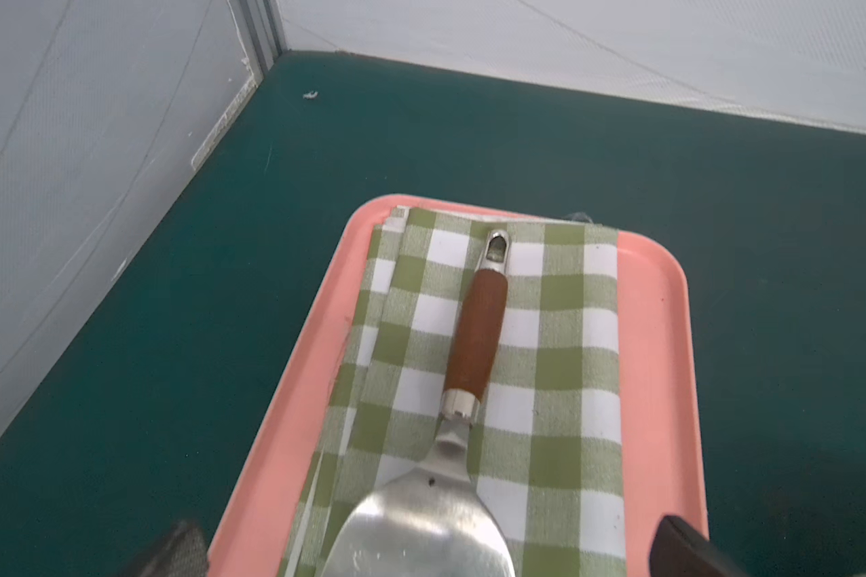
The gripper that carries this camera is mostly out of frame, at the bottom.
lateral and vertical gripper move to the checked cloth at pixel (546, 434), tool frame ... right: 6 cm, then down: 7 cm
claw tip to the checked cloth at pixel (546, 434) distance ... 14 cm
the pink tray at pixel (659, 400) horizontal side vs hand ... right
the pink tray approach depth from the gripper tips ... 14 cm
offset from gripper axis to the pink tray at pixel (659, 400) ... right: 13 cm, then down: 7 cm
